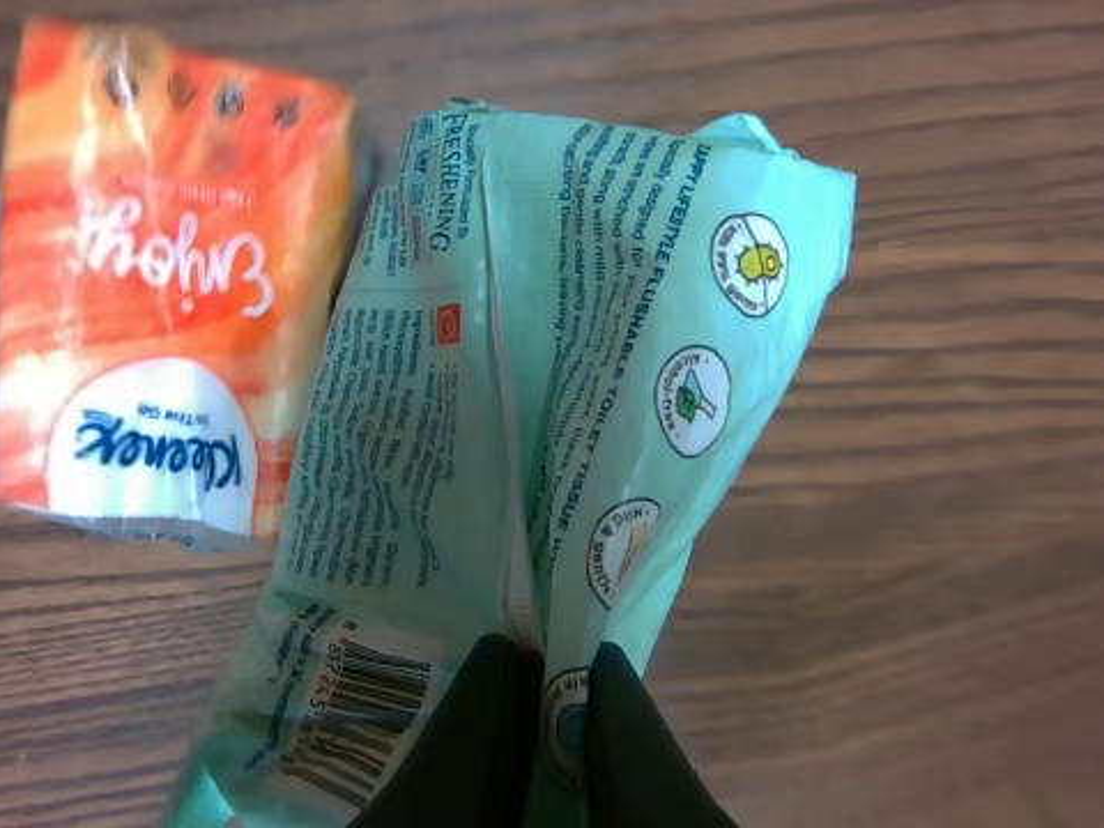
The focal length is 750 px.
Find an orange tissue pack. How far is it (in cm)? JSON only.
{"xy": [175, 171], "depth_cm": 11.2}
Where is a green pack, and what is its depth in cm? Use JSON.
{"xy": [596, 272], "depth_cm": 9.3}
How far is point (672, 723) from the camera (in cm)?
16.5
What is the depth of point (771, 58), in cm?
15.8
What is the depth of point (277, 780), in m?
0.100
